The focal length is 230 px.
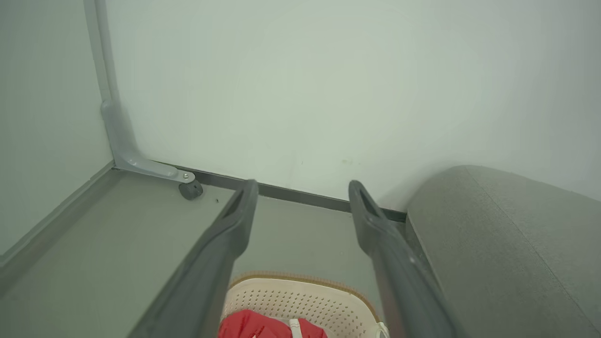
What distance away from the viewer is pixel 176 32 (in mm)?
473

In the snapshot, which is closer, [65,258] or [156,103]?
[65,258]

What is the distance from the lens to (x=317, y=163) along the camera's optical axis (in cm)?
68.7

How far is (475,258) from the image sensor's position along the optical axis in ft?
1.568

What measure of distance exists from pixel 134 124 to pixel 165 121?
8.9 cm

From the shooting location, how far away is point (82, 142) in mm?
482

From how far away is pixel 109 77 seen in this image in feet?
1.691

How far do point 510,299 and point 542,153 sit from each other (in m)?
0.521

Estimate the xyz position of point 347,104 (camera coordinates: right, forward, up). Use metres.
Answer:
(0.114, 0.573, 0.186)

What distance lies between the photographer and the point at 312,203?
78.7 centimetres

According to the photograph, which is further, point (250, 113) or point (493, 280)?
point (250, 113)

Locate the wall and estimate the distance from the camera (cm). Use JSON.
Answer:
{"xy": [300, 94], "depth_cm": 55.8}

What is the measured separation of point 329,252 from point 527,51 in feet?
2.251

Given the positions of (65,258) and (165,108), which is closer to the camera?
(65,258)

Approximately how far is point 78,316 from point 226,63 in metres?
0.583

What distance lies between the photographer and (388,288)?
71mm

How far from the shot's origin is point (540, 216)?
45.6 cm

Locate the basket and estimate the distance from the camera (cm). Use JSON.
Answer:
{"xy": [300, 300], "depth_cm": 46.1}

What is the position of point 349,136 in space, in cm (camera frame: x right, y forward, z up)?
(13.0, 62.9, 11.6)
